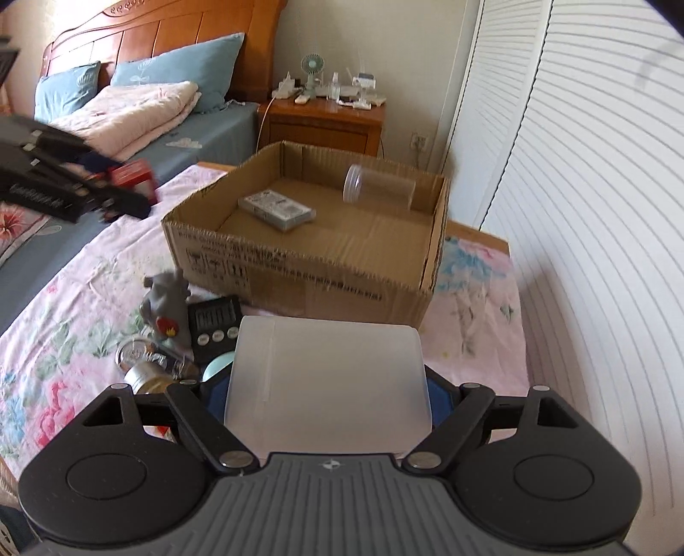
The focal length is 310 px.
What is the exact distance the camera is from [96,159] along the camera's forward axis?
0.198 meters

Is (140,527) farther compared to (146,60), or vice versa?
(146,60)

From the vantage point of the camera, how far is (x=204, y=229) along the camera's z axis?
33.5cm

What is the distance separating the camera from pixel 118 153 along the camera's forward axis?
0.719 meters

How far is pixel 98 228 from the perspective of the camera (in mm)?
518

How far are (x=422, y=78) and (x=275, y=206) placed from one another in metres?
1.285

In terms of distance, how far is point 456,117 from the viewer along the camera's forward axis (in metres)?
1.224

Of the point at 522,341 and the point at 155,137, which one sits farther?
the point at 155,137

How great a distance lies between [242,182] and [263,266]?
0.581ft

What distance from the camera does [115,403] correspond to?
7.3 cm

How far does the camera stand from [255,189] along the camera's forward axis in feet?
1.364

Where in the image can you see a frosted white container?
(326, 380)

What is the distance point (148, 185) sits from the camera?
0.183 m

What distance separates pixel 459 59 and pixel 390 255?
1318 mm

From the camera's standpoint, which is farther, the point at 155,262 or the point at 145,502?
the point at 155,262

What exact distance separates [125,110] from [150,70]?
40.1 centimetres

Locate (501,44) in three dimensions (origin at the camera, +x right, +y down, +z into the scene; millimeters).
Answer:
(543, -793, 672)

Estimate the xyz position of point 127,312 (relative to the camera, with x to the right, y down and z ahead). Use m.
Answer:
(-0.214, 0.020, 0.285)
